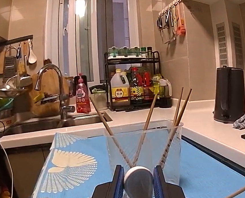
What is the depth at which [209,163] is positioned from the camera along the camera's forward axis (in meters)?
0.426

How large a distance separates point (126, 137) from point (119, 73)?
937 millimetres

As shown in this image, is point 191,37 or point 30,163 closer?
point 30,163

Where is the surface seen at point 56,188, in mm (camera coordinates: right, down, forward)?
(-166, 212, 366)

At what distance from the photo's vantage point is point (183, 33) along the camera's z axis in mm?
974

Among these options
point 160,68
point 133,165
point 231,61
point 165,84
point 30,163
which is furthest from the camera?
point 160,68

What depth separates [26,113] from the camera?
1201 millimetres

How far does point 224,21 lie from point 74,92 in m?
1.136

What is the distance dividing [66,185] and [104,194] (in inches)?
14.35

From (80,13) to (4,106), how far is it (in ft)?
3.124

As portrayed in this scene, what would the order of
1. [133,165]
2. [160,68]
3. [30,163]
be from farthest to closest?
[160,68], [30,163], [133,165]

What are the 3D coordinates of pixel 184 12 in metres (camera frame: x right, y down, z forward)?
(0.352, -0.540, 0.935)

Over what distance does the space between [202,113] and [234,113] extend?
0.826ft

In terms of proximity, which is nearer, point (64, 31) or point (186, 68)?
point (186, 68)

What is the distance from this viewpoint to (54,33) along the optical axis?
4.443 feet

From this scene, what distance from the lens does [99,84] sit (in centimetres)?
142.6

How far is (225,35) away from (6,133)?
4.846 feet

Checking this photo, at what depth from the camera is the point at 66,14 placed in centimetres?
136.4

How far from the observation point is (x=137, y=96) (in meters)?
1.220

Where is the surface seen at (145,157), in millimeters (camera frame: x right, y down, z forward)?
(42, 112, 318)

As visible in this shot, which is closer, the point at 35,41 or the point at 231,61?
the point at 231,61

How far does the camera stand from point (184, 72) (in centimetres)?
101.7

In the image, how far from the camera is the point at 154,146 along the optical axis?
0.318 m
